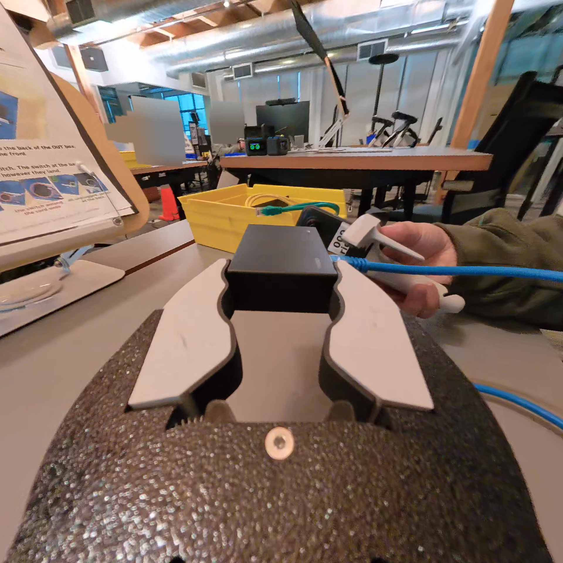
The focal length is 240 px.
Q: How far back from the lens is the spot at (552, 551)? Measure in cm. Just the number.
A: 12.5
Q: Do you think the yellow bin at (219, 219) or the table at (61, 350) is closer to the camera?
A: table
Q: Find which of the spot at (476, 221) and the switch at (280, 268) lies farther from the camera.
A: spot at (476, 221)
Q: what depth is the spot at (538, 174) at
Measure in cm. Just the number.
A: 127.3
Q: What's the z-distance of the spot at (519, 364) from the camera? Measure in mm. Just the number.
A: 228
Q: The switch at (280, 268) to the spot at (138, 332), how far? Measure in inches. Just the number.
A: 2.5
